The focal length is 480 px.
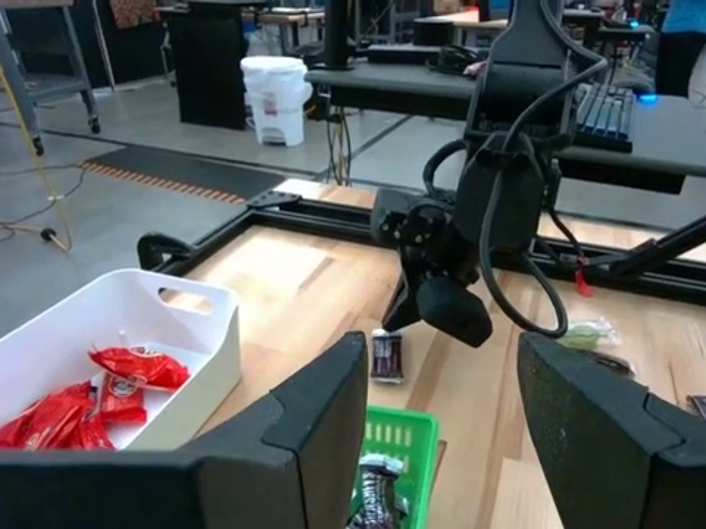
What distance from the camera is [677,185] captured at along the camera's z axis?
2.619 feet

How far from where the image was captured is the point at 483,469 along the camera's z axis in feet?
1.135

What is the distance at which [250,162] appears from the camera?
3661mm

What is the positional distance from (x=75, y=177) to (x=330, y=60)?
309.4 cm

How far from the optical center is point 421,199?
40.0 cm

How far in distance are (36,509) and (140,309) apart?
461 millimetres

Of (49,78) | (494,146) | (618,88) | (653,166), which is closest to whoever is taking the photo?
(494,146)

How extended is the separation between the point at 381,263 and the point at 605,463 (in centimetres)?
54.4

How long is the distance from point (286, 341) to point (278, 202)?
12.45 inches

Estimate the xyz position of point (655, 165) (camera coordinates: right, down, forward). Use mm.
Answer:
(528, -174, 781)

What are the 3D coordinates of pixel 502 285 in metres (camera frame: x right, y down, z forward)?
(0.180, 0.026, 0.558)

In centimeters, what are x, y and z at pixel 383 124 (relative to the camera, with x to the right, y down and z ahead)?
(27.7, -124.7, 424.0)

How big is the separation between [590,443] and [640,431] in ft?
0.040

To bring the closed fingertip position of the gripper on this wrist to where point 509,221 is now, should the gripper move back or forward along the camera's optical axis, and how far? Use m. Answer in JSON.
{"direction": "forward", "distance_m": 0.208}

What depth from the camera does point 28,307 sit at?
2.159 meters

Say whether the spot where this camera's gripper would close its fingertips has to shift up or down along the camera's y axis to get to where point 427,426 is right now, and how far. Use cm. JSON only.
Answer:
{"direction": "down", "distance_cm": 9.0}

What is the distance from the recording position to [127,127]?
14.734ft

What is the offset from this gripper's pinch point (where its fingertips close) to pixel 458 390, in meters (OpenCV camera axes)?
(0.073, 0.092, 0.307)

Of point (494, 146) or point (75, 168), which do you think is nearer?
point (494, 146)

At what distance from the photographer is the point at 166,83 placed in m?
5.804

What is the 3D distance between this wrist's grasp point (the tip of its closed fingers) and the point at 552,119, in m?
0.306

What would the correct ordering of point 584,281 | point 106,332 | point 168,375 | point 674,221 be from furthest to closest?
point 674,221 → point 584,281 → point 106,332 → point 168,375

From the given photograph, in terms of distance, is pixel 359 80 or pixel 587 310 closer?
pixel 587 310

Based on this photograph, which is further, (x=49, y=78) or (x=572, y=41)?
(x=49, y=78)

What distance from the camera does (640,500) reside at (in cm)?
5.7

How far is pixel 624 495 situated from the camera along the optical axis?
6.1 cm
